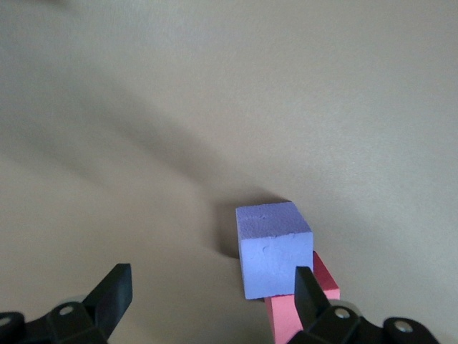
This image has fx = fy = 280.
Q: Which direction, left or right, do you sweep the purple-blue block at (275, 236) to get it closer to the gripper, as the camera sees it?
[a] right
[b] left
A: [b] left
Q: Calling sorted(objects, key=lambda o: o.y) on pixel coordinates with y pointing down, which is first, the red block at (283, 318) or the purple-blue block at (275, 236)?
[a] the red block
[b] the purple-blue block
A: [b] the purple-blue block
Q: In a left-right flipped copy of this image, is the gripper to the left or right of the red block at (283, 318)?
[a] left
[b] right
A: [b] right
